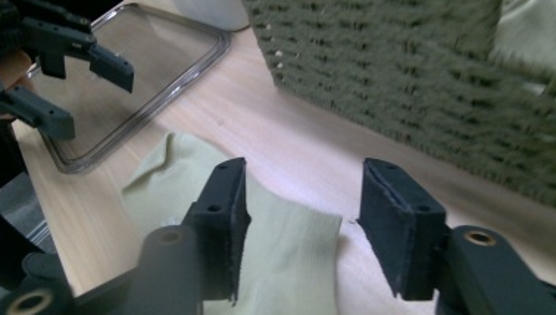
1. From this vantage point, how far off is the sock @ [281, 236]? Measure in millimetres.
~178 millimetres.
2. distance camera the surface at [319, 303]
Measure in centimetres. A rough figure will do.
~15 centimetres.
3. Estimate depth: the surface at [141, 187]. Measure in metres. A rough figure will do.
~0.24 metres.
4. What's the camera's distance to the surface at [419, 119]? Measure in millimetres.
~164 millimetres.
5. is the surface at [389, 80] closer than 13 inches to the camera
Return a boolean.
True
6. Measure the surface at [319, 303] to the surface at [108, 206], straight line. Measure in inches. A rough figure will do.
~7 inches.
